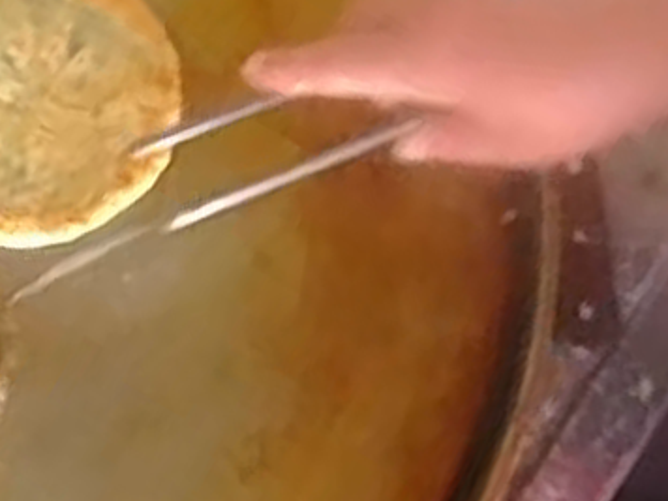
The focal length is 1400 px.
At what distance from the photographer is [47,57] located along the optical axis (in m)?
0.593

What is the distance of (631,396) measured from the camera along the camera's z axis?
25.16 inches

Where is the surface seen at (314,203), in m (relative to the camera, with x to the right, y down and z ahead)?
(-0.009, -0.020, 0.601)

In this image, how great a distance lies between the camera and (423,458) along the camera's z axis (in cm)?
59.5

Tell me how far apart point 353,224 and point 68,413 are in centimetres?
14.4

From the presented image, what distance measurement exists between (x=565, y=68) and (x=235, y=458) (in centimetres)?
21.3

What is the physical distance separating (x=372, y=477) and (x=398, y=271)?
86 millimetres

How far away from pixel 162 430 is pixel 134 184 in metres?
0.102

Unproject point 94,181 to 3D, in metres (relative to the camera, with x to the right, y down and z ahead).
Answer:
(-0.100, -0.029, 0.583)

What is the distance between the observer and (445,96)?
502 mm

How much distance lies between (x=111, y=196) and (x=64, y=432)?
0.100 meters

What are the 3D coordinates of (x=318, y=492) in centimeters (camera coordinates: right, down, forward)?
(-0.8, 9.9, 58.7)

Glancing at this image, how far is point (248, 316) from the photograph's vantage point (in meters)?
0.592

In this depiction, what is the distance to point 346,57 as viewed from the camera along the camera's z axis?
518mm

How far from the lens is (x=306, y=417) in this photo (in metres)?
0.591

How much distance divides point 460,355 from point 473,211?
2.41 inches

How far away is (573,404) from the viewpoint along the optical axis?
633 mm

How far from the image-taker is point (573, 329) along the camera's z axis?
63.2 centimetres
